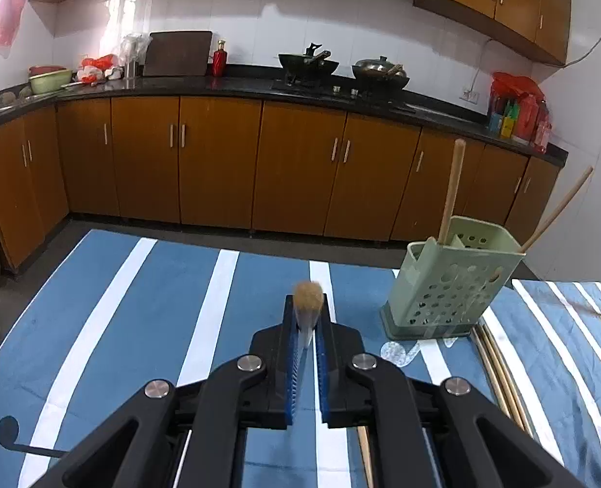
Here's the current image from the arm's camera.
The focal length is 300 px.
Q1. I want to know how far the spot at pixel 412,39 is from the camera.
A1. 149 cm

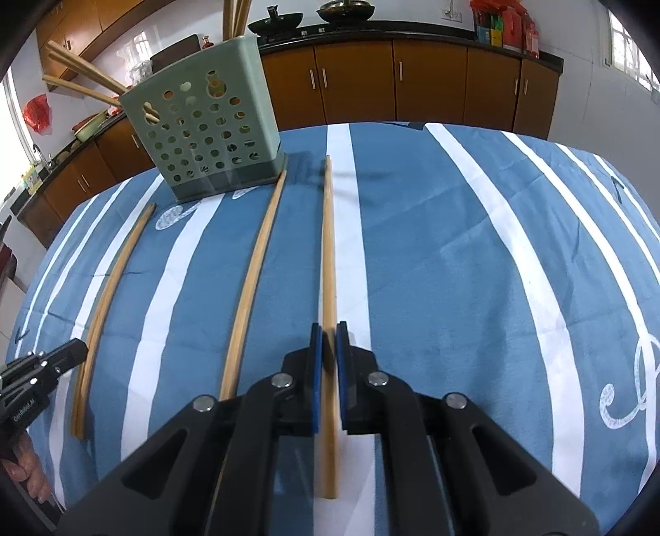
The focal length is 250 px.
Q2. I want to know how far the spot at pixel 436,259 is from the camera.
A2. 15 cm

